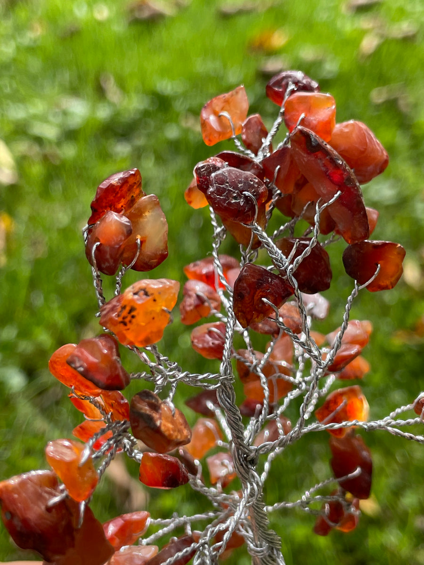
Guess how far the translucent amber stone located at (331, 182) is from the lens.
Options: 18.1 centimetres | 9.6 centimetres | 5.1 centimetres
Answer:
9.6 centimetres
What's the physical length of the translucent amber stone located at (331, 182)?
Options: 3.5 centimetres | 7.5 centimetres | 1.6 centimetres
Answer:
1.6 centimetres
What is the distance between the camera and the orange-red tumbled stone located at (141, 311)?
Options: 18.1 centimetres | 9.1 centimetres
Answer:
9.1 centimetres
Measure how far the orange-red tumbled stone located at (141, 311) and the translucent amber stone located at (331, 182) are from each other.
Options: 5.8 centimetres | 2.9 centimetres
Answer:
2.9 centimetres
